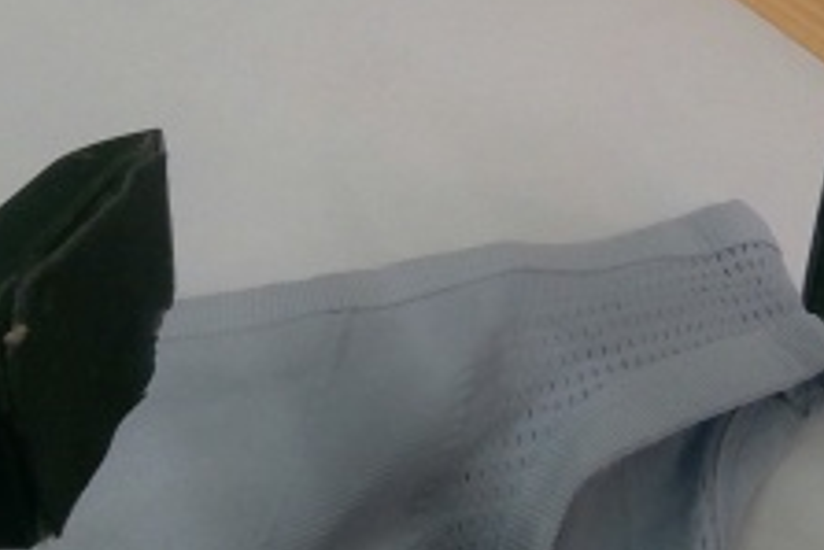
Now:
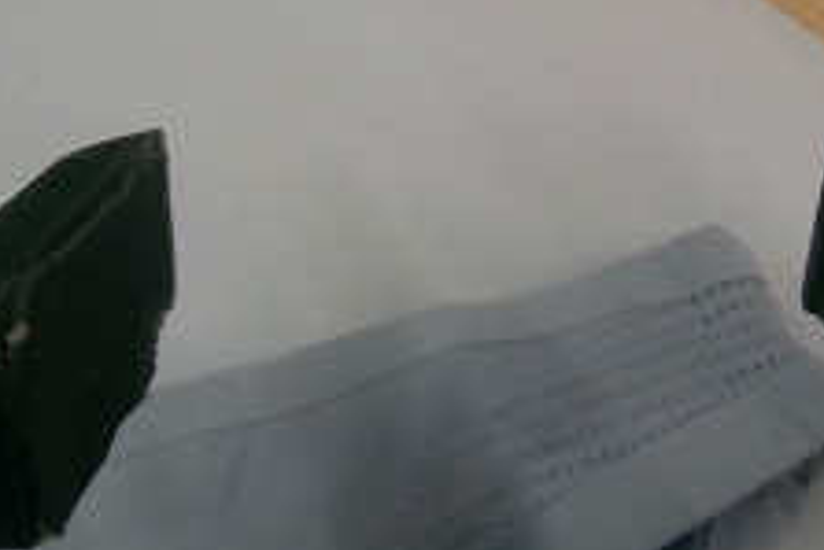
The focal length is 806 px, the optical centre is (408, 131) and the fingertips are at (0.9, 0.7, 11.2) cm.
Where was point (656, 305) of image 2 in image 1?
[685, 257]
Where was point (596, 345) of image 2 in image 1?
[633, 282]
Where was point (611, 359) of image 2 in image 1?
[646, 293]
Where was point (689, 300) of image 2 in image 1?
[713, 256]
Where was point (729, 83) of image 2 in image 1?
[744, 95]
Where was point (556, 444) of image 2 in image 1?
[598, 350]
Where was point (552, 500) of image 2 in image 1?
[594, 389]
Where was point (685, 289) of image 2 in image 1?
[710, 247]
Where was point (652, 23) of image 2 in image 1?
[676, 43]
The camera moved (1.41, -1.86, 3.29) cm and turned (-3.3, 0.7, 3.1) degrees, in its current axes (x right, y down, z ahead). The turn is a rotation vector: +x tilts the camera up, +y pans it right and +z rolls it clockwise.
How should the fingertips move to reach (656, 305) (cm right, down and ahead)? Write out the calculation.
In image 1: (685, 257)
Lens distortion: small
Without the rotation = (685, 257) rotated by (3.3, -0.7, -3.1) degrees = (677, 195)
Parallax in y = 195 - 305 = -110 px
Pixels from centre = 195 - 131 = 64 px
Depth = (focal length · move down - pixels from centre · move ahead) / parallax = (806 · (-1.86) - 64 · 3.29) / (-110) = (-1499.16 - 210.56) / (-110) = -1709.72 / (-110) = 15.5 cm
Right of the camera = (x - centre x) · depth / focal length = (656 - 408) · 15.5 / 806 = 4.8 cm
Down from the camera = (y - centre y) · depth / focal length = (305 - 131) · 15.5 / 806 = 3.3 cm
From the fingertips = (right, down, depth) - fingertips = (4.8, 3.3, 15.5) - (0.9, 0.7, 11.2) = (3.9, 2.6, 4.3) cm
Between the fingers? no
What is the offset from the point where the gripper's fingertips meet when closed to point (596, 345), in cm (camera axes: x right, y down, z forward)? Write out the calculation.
In image 1: (633, 282)
Lens distortion: small
Without the rotation = (633, 282) rotated by (3.3, -0.7, -3.1) degrees = (627, 222)
Parallax in y = 222 - 345 = -123 px
Pixels from centre = 222 - 131 = 91 px
Depth = (focal length · move down - pixels from centre · move ahead) / parallax = (806 · (-1.86) - 91 · 3.29) / (-123) = (-1499.16 - 299.39) / (-123) = -1798.55 / (-123) = 14.6 cm
Right of the camera = (x - centre x) · depth / focal length = (596 - 408) · 14.6 / 806 = 3.4 cm
Down from the camera = (y - centre y) · depth / focal length = (345 - 131) · 14.6 / 806 = 3.9 cm
From the fingertips = (right, down, depth) - fingertips = (3.4, 3.9, 14.6) - (0.9, 0.7, 11.2) = (2.5, 3.2, 3.4) cm
Between the fingers? no
